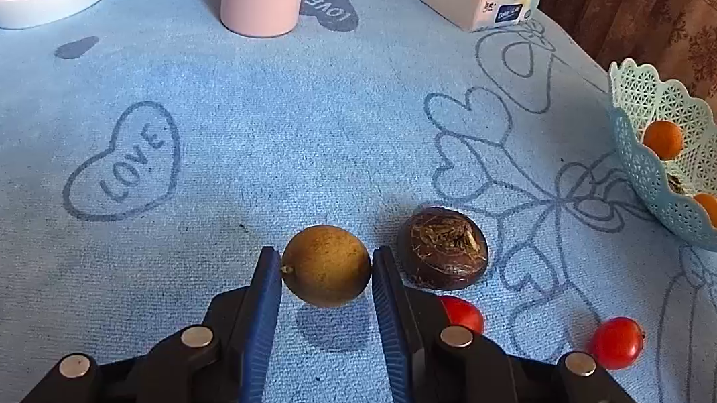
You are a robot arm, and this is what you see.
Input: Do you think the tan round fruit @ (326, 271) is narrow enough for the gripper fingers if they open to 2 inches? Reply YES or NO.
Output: YES
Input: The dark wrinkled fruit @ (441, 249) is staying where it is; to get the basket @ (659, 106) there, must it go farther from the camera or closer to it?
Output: closer
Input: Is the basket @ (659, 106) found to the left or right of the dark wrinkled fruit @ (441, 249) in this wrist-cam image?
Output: right
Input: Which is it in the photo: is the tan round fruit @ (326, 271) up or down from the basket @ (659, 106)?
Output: down
